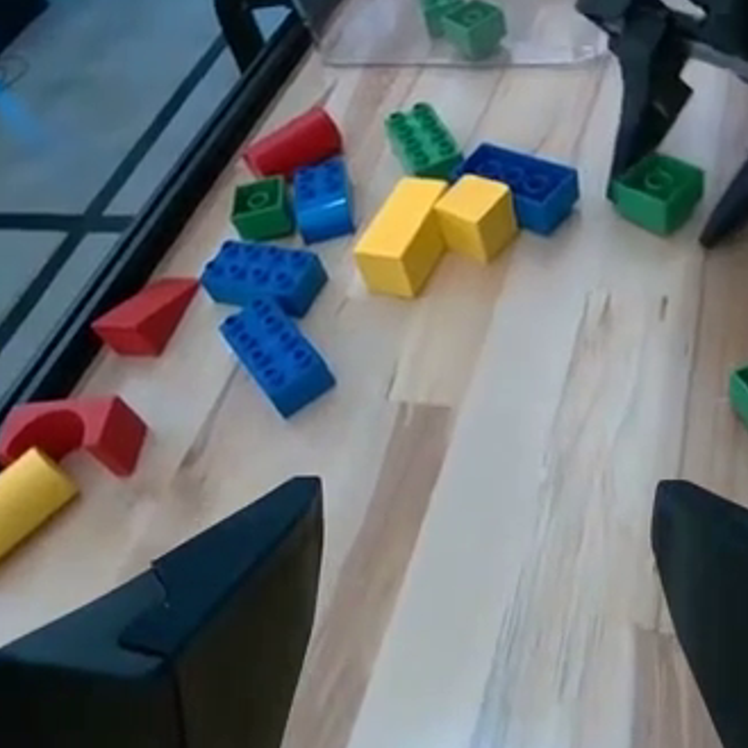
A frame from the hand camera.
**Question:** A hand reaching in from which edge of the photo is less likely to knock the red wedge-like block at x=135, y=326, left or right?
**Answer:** Right.

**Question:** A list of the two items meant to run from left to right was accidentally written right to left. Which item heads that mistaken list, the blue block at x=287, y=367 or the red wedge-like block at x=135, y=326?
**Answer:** The blue block.

